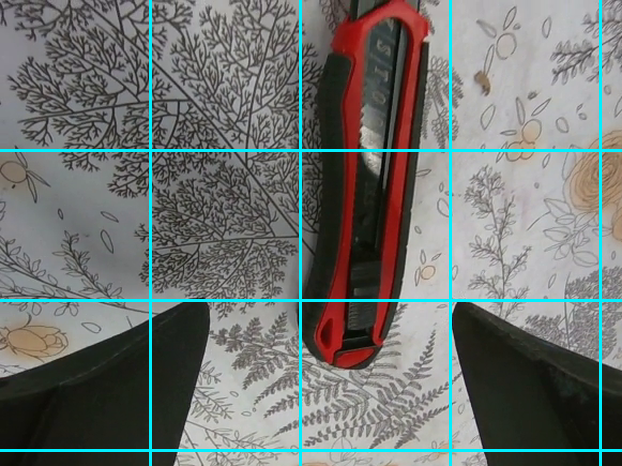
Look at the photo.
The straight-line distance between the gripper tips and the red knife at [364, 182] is 2 inches.
